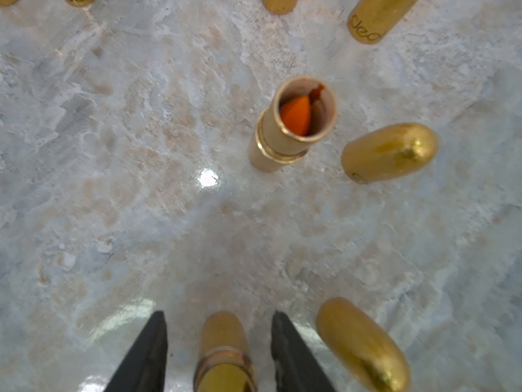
* **the loose cap located at x=362, y=345 left/right of gripper:** Right.
* **wrist cam up-down from the tool axis to the loose cap located at x=362, y=345:** 0.4 centimeters down.
* **fingertip distance (the upright lipstick tube located at x=224, y=350):** 0.9 centimeters.
